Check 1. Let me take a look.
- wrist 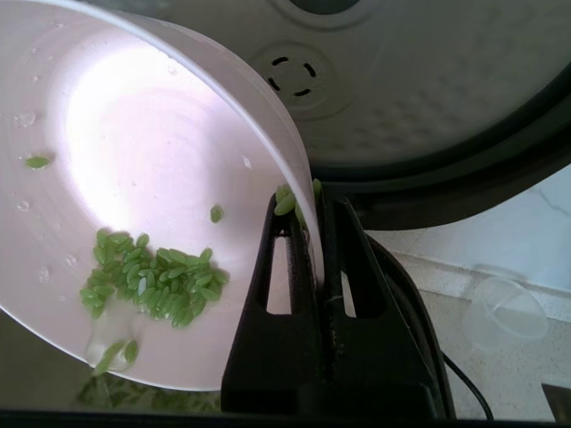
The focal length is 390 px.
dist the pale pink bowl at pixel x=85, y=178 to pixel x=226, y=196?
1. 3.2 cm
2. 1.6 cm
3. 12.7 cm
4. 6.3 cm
4
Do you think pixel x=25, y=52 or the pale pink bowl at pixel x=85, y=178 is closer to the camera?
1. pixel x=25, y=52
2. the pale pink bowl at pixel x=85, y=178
1
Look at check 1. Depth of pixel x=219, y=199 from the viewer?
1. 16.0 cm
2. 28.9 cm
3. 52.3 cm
1
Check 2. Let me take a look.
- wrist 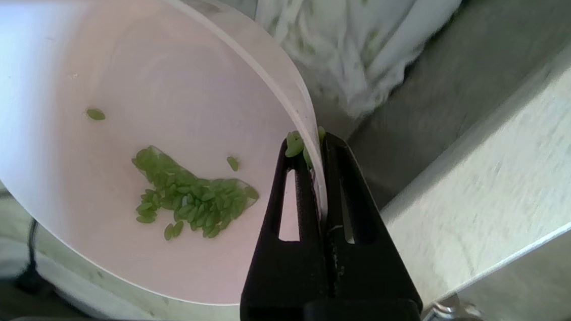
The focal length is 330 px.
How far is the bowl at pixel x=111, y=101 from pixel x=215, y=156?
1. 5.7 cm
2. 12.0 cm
1
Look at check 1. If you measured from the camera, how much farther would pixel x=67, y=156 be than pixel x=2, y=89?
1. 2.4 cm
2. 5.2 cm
1
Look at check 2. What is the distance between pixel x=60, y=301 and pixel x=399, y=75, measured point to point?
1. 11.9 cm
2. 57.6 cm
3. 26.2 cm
2
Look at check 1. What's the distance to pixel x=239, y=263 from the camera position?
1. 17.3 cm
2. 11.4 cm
1
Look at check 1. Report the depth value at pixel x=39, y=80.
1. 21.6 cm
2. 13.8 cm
2
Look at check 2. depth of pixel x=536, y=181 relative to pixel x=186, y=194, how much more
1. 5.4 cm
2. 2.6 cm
1
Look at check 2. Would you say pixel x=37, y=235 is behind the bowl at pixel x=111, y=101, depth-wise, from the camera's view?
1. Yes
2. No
1
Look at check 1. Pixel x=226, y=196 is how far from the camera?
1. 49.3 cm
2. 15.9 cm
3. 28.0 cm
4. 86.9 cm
2
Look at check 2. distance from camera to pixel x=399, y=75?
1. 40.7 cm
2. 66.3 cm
1
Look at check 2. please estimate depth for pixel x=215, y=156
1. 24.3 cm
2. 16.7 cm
2
